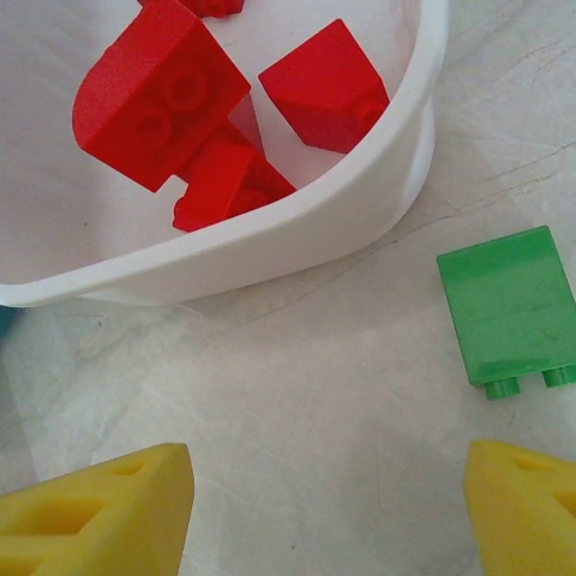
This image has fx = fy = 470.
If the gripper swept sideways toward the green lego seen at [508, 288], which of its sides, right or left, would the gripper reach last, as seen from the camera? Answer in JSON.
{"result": "right"}

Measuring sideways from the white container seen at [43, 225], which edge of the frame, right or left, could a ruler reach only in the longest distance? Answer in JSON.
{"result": "right"}

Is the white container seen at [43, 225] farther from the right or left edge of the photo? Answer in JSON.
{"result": "right"}

